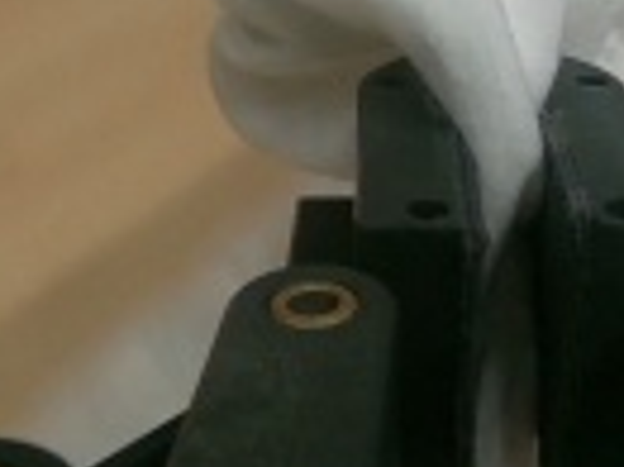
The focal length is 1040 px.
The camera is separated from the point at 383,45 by 10 centimeters.
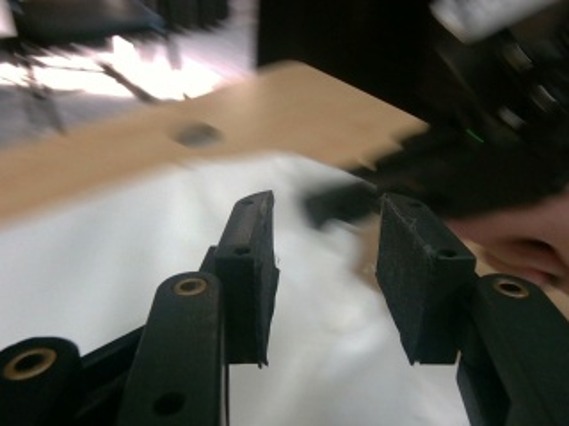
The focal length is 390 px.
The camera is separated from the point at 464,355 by 7 centimeters.
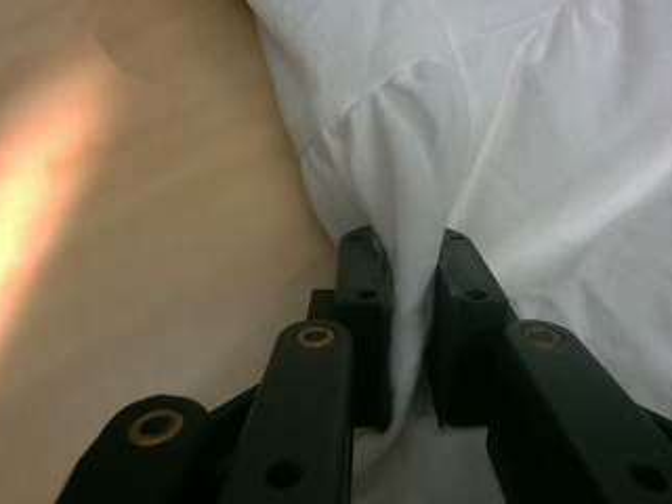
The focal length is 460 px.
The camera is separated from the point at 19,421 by 11 centimeters.
